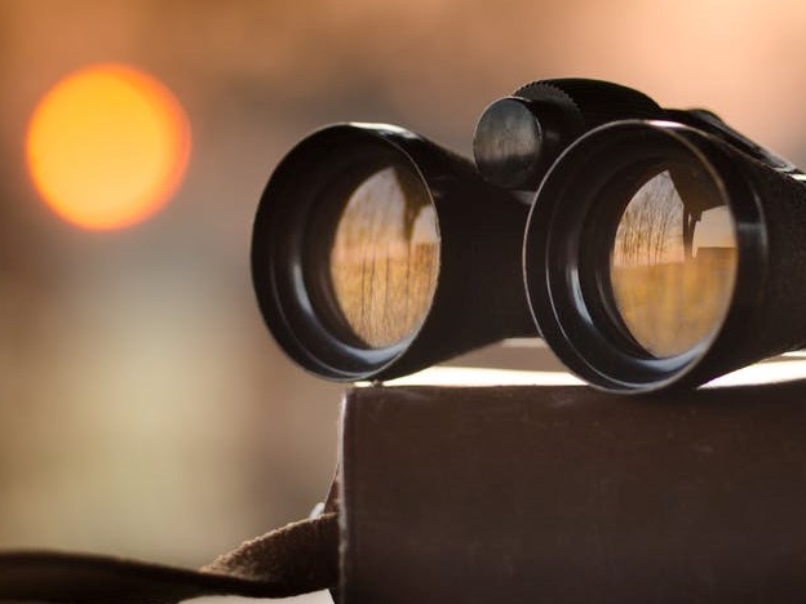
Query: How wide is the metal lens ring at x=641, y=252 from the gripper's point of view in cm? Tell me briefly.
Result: 5.5cm
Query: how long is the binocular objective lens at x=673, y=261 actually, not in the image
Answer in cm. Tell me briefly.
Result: It comes to about 3.9cm.
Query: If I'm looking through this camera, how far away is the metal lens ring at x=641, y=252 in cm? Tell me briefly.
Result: 45.2cm or so.
